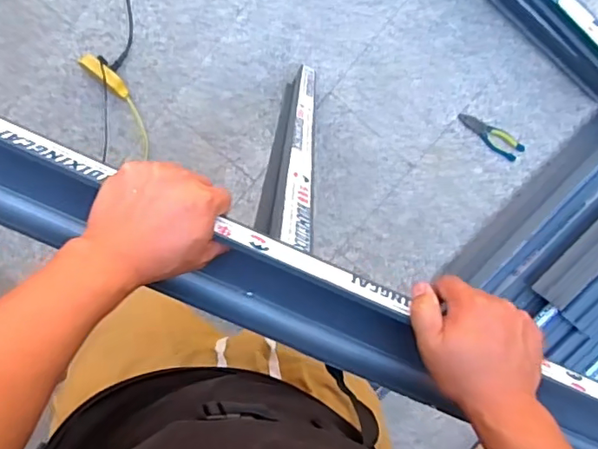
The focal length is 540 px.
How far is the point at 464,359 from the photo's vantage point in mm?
496

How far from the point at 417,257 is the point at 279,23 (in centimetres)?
70.9

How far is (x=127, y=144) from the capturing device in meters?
1.365

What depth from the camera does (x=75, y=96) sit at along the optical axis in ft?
4.386

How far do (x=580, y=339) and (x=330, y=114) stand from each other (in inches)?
34.87

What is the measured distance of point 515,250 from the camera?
1.538 meters

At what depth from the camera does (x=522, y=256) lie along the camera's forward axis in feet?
5.038

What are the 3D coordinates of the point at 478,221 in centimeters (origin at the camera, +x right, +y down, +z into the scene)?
(47.9, -0.3, 154.1)

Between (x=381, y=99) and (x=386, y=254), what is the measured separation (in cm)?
40.6

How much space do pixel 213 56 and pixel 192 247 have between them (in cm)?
101.6

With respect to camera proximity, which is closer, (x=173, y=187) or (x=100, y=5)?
(x=173, y=187)

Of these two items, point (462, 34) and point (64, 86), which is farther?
point (462, 34)

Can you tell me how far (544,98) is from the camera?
4.962 feet

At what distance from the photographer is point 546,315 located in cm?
153.1

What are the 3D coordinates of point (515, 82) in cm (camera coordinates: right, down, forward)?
(55.0, -36.2, 149.6)

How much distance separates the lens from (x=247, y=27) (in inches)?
54.04

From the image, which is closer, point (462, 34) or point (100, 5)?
point (100, 5)

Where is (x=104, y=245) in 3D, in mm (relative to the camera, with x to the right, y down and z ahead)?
(-160, 18, 430)

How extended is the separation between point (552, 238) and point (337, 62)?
2.415ft

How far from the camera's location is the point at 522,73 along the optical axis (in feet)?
4.902

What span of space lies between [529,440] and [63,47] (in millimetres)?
1295

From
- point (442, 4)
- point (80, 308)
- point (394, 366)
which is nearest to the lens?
point (80, 308)

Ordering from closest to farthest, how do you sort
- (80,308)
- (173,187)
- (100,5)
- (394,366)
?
(80,308) → (173,187) → (394,366) → (100,5)
